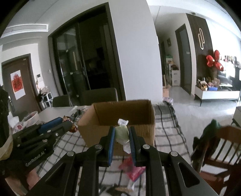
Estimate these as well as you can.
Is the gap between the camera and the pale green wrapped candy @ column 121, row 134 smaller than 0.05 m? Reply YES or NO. NO.
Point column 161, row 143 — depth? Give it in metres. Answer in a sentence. It's 0.32 m away.
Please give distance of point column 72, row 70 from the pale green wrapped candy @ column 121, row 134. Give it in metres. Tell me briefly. approx 1.94 m
